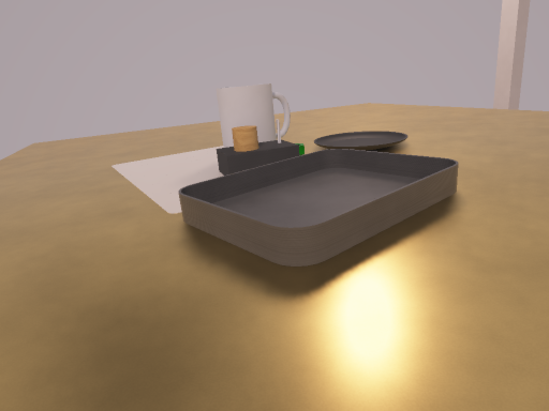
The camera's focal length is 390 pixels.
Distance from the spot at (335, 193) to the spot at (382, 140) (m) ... 0.292
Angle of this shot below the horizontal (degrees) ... 18
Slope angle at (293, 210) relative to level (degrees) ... 0
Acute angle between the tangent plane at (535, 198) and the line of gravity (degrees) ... 90
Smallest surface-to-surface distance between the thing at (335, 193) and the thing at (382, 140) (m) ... 0.093
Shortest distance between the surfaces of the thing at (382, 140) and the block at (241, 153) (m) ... 0.072
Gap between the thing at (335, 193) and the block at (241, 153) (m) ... 0.034
